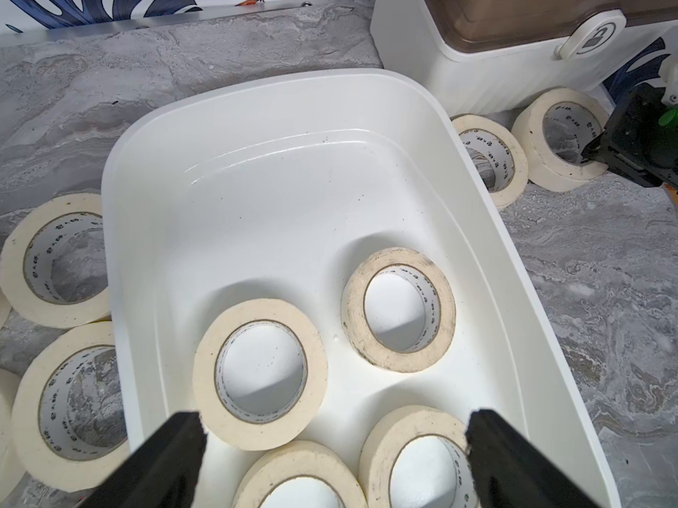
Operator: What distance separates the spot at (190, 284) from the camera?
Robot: The camera is 34.2cm from the spot at (190, 284).
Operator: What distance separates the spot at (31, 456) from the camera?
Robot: The camera is 25.9cm from the spot at (31, 456).
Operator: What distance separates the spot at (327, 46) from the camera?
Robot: The camera is 45.3cm from the spot at (327, 46).
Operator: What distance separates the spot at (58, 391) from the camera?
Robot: The camera is 29.0cm from the spot at (58, 391).
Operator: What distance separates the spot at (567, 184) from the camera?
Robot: The camera is 41.6cm from the spot at (567, 184).
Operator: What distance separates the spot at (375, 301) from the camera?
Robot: The camera is 37.0cm from the spot at (375, 301).
